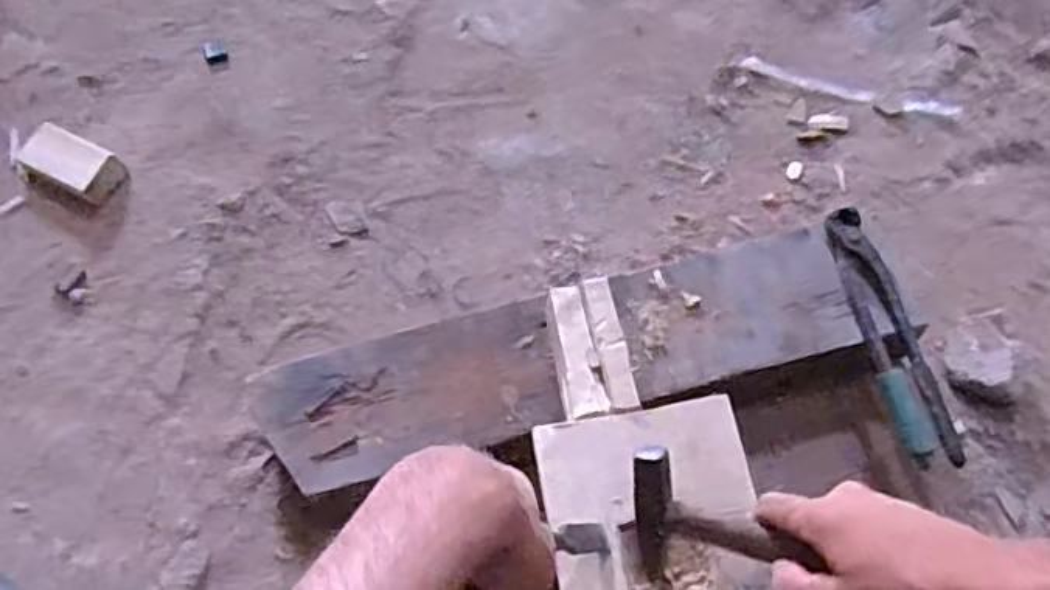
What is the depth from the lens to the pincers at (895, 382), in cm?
69.1
